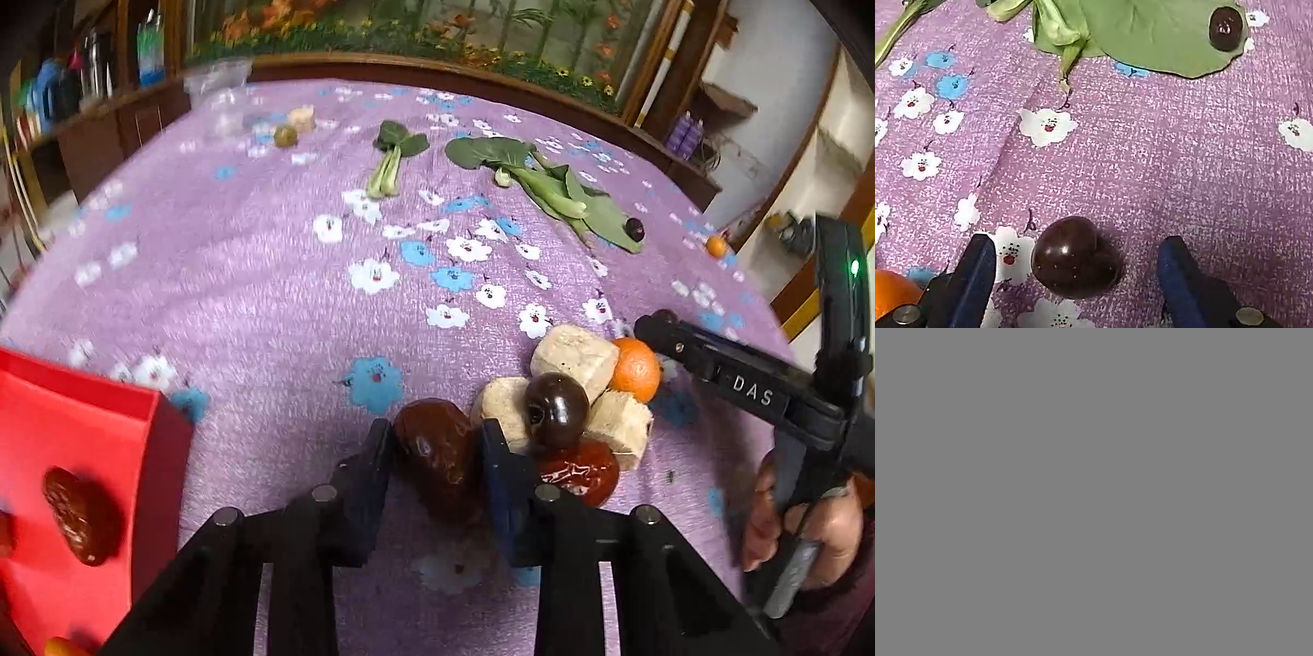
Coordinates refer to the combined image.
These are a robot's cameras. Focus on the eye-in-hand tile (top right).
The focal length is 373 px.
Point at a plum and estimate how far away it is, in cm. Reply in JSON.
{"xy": [1076, 259], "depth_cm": 10.8}
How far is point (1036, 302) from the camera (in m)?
0.122
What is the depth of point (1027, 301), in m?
0.123
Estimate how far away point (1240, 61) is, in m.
0.179
